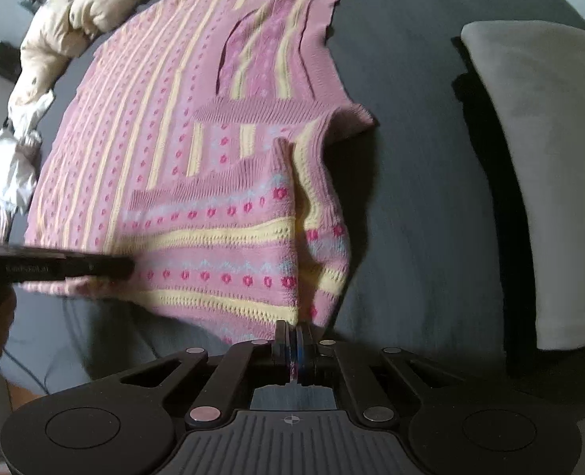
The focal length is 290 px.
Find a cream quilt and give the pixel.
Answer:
(66, 27)

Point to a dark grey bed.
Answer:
(422, 205)

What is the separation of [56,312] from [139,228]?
0.20 metres

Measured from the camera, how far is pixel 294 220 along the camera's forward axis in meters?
0.18

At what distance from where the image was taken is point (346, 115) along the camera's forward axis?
0.19m

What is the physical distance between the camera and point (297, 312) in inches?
6.87

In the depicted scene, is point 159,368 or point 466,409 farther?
point 159,368

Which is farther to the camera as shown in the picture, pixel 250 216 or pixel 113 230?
pixel 113 230

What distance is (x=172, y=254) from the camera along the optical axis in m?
0.23

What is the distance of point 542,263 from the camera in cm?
10.8

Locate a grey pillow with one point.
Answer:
(545,173)

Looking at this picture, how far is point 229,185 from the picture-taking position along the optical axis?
0.752ft

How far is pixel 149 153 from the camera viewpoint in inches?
11.31

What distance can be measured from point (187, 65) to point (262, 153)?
208mm

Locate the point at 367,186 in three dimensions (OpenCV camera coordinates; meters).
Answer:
(0.050, -0.035, 0.191)

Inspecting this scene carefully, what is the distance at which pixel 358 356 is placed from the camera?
8.4 cm

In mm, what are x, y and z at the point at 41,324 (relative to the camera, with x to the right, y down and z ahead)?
(-370, 120, 303)

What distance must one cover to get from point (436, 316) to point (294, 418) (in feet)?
0.45

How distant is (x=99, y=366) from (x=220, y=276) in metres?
0.18

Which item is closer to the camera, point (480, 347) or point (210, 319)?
point (480, 347)
